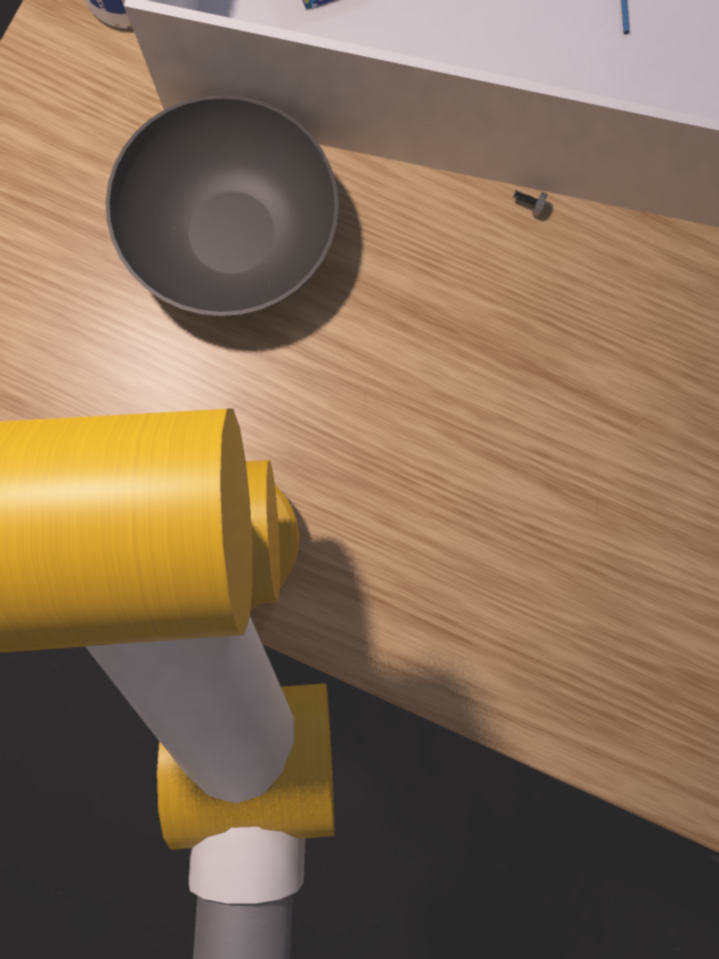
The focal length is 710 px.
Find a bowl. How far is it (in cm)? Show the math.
Pixel: (222, 205)
Edges: (118, 153), (324, 256)
Apparent size = √((324 - 118)² + (256 - 153)²) = 230 px
Actual size ≈ 17.8 cm
Distance from the camera = focal length · actual size / apparent size = 710 · 17.8 / 230 = 54.9 cm
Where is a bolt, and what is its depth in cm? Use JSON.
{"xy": [532, 200], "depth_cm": 60.4}
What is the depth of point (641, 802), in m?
0.566
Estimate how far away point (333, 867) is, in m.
1.267
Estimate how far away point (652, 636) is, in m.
0.581
